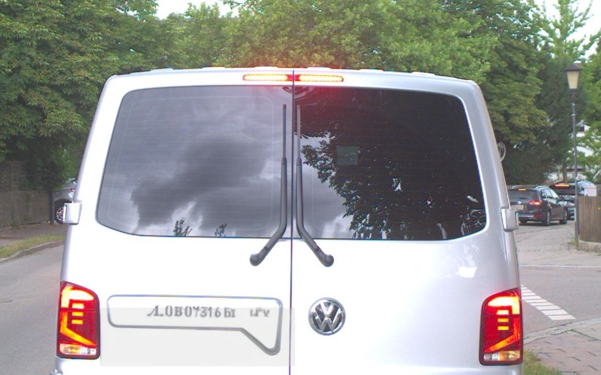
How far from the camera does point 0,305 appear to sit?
21.3m

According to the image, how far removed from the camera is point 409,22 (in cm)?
7818

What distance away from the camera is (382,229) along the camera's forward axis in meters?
6.51

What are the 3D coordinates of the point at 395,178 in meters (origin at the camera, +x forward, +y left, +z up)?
(6.49, -0.35, 0.03)

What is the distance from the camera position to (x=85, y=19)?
152 ft

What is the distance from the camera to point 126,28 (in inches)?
1879

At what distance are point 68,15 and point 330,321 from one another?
3964 cm

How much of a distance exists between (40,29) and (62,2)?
63.4 inches

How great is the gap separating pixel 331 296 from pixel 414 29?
72968 mm

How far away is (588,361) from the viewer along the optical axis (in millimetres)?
14088

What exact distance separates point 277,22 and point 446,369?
74086 mm

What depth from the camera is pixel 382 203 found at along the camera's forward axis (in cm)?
648

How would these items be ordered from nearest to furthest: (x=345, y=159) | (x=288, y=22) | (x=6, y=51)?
(x=345, y=159) → (x=6, y=51) → (x=288, y=22)

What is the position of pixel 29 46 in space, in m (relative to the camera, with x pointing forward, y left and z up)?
(43.82, 6.76, 3.48)

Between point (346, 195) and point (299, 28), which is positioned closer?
point (346, 195)

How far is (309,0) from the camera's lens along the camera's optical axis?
3083 inches

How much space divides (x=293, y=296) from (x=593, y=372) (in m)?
7.46

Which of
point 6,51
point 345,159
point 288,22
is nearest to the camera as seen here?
point 345,159

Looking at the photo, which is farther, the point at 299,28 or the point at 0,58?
the point at 299,28

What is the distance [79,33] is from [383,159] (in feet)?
133

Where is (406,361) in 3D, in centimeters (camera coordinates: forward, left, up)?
(645, -39, -63)

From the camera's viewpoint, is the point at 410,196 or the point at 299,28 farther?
the point at 299,28

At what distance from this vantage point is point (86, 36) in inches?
1817
